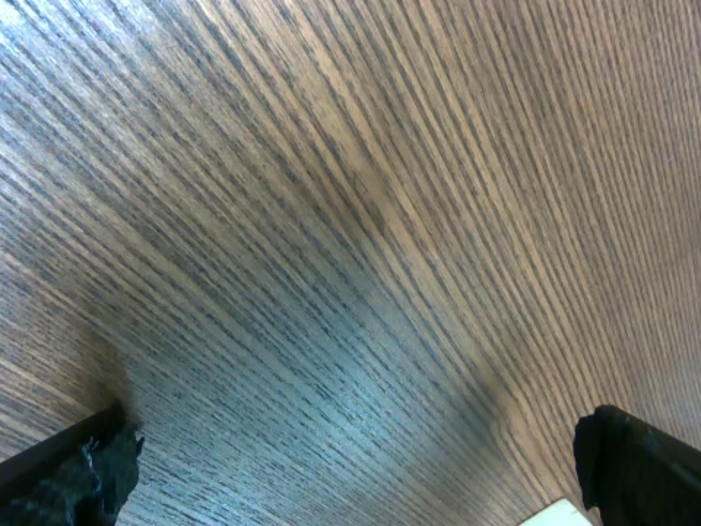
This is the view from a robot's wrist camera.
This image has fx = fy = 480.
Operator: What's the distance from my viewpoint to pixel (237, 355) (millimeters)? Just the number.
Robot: 102
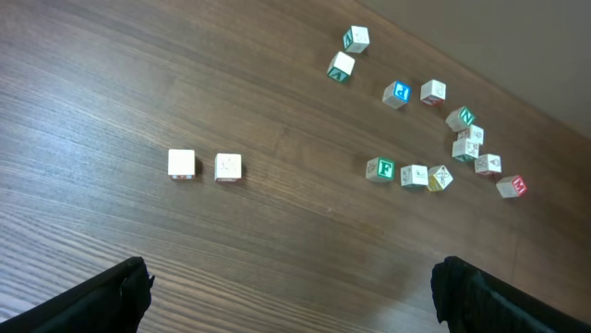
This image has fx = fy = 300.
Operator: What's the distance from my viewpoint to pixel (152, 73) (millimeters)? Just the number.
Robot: 392
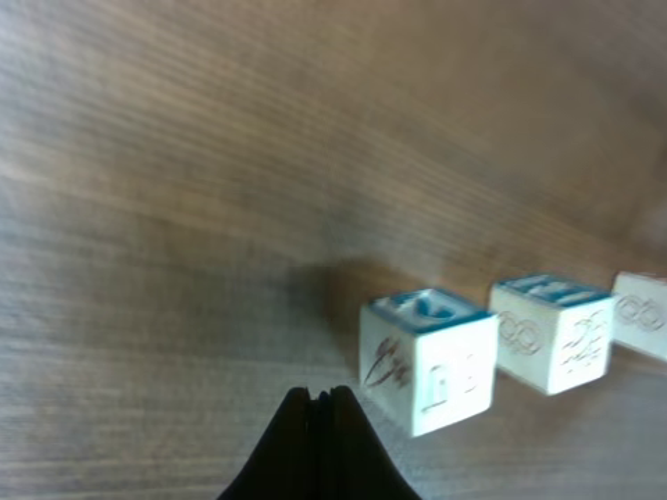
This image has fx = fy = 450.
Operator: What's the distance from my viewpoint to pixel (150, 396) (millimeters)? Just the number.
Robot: 117
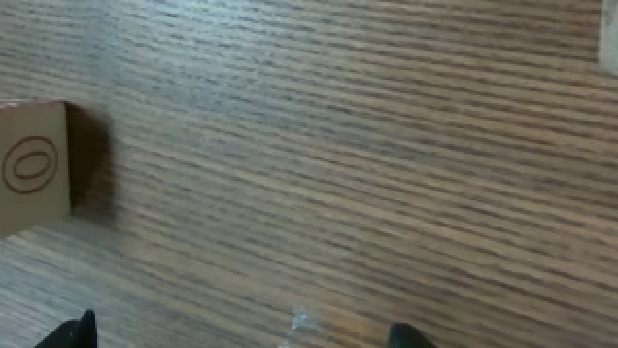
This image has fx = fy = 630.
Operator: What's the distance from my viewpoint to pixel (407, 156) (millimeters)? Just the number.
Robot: 135
